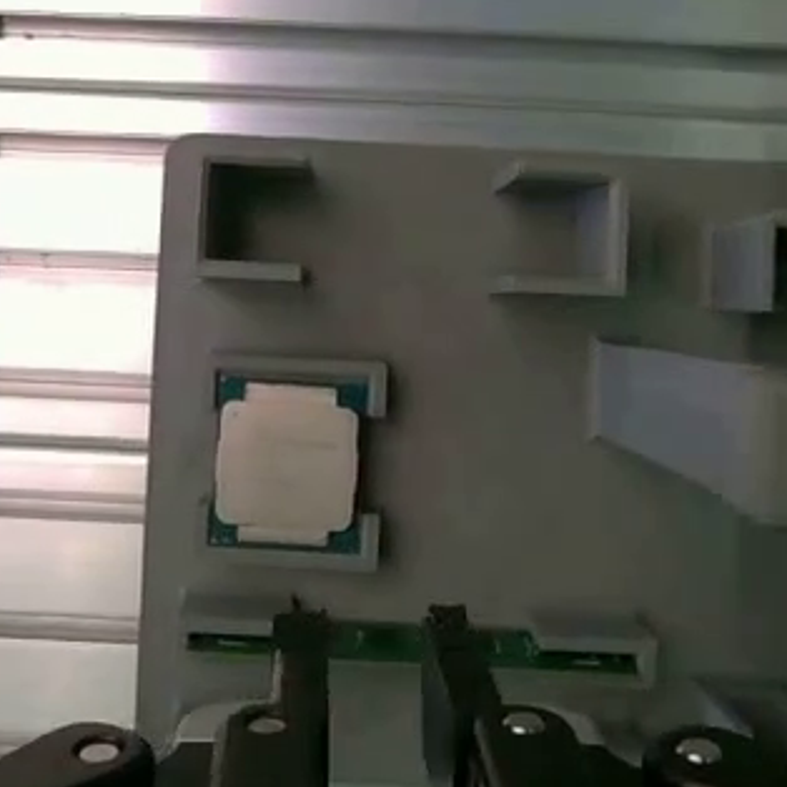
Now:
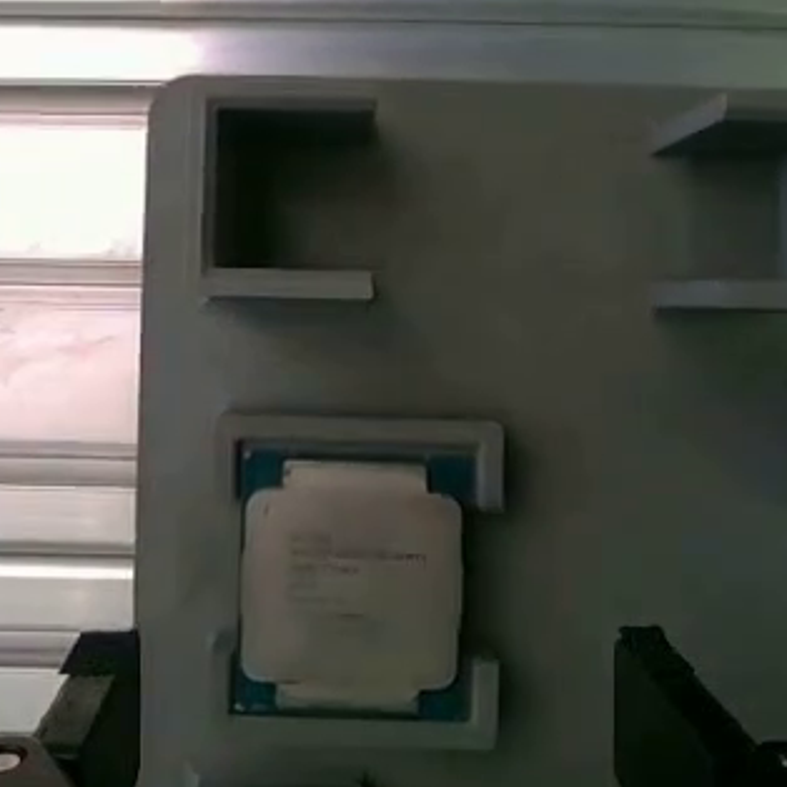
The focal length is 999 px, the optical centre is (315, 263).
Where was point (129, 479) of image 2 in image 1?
[145, 397]
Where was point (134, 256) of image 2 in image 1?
[153, 251]
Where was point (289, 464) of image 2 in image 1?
[249, 386]
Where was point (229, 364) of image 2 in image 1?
[213, 322]
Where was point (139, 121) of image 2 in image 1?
[160, 162]
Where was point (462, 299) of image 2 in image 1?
[366, 284]
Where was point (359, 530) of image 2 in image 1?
[292, 427]
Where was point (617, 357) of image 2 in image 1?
[466, 324]
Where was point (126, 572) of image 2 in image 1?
[142, 457]
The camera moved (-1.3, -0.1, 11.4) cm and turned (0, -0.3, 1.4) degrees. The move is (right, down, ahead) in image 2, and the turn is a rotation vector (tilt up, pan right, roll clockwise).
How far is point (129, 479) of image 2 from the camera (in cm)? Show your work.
Match in image 1: (145, 397)
Lens distortion: small
Without the rotation = (145, 397) rotated by (0, 0.3, -1.4) degrees = (154, 401)
Shift in y = 401 - 479 = -78 px
Pixels from centre = 401 - 263 = 138 px
Depth = (focal length × move down - pixels from centre × move ahead) / shift = (999 × (-0.1) - 138 × 11.4) / (-78) = (-99.9 - 1573.2) / (-78) = -1673.1 / (-78) = 21.4 cm
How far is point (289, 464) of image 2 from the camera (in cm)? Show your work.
Match in image 1: (249, 386)
Lens distortion: small
Without the rotation = (249, 386) rotated by (0, 0.3, -1.4) degrees = (257, 387)
Shift in y = 387 - 464 = -77 px
Pixels from centre = 387 - 263 = 124 px
Depth = (focal length × move down - pixels from centre × move ahead) / shift = (999 × (-0.1) - 124 × 11.4) / (-77) = (-99.9 - 1413.6) / (-77) = -1513.5 / (-77) = 19.7 cm
